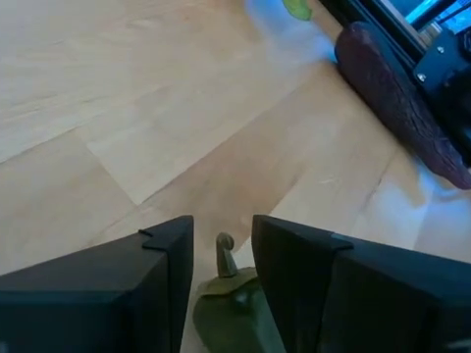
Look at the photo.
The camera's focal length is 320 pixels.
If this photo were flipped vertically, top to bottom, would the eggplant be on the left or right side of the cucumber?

right

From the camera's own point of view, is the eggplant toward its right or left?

right

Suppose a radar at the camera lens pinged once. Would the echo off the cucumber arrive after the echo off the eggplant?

no

